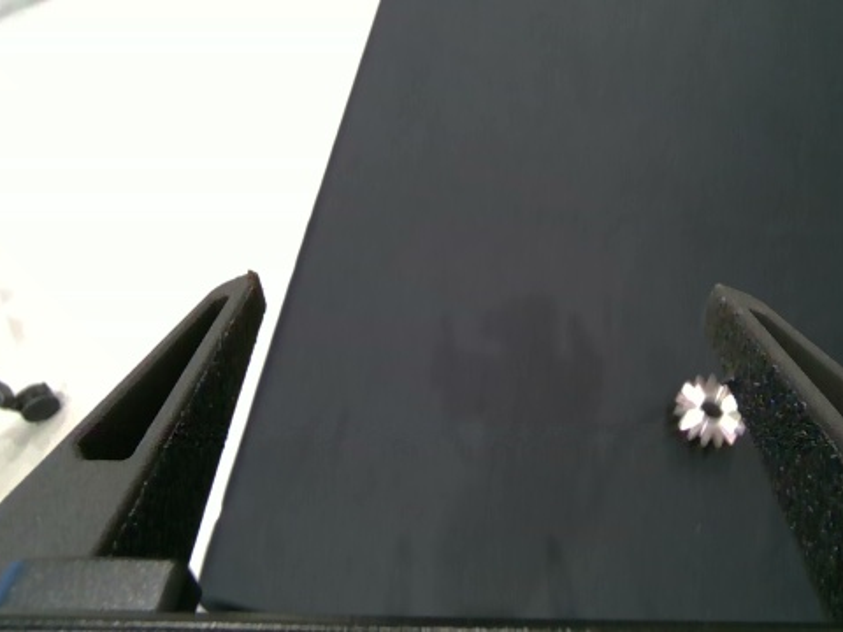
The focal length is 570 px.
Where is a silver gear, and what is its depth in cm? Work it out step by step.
Location: (708, 413)
Opposite edges: (695, 379), (718, 447)
Apparent span = √((718 − 695)² + (447 − 379)²) = 72 px
True span ≈ 5.1 cm
Distance from the camera = focal length × true span / apparent span = 570 × 5.1 / 72 = 40.4 cm
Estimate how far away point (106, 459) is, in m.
0.083
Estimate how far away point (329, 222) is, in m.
0.552
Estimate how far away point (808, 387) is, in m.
0.094
